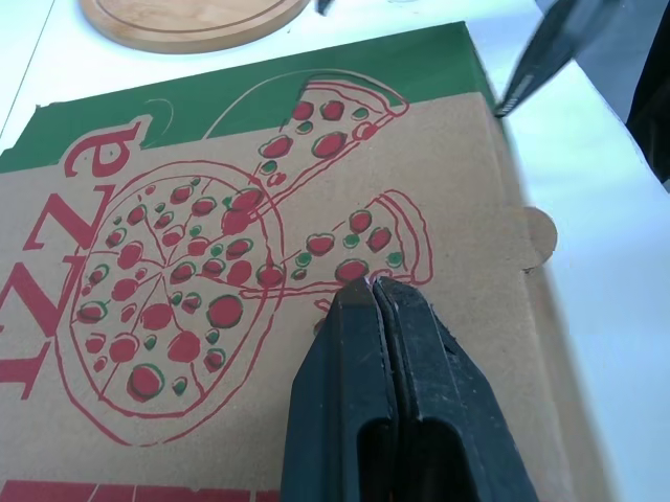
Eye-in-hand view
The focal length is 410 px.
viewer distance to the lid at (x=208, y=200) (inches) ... 5.6
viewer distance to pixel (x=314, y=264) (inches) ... 4.6
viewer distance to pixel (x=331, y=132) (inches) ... 5.7
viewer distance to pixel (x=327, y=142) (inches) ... 5.6
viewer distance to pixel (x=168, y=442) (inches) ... 3.9
